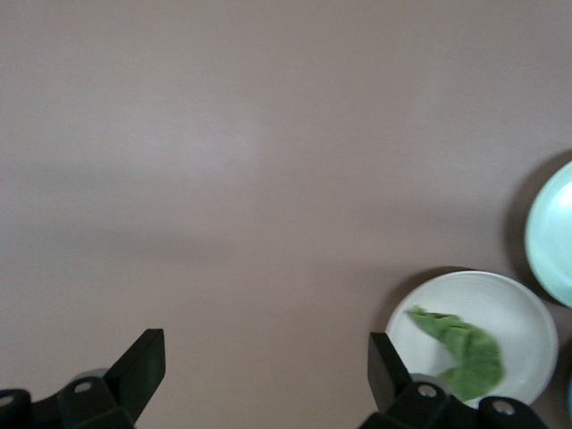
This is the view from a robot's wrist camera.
1. Determine if the end effector, advanced 20 in along its pointing direction, would still be short of the lettuce seen at (460, 353).
no
2. distance left right from fingers to the beige plate seen at (518, 304) in inches?
right 11.2 in
3. I need to point straight at the lettuce seen at (460, 353). How much left/right, how much up/down in inches?
right 8.6 in, down 4.9 in
4. After going 17 in forward, am I still short of the beige plate seen at (518, 304)?
no
